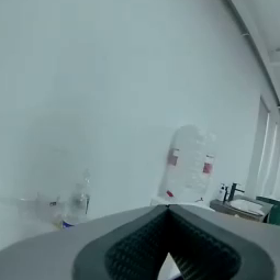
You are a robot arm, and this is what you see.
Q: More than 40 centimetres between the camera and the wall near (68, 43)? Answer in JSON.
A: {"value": true}
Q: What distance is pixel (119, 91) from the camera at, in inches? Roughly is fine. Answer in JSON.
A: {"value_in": 31}
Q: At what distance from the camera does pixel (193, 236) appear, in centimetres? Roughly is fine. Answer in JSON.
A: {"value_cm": 8}
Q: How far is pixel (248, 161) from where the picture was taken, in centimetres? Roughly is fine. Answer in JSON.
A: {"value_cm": 198}
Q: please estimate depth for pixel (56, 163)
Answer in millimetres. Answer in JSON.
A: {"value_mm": 660}
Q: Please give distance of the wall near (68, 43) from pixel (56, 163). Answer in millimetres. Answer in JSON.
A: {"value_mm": 494}
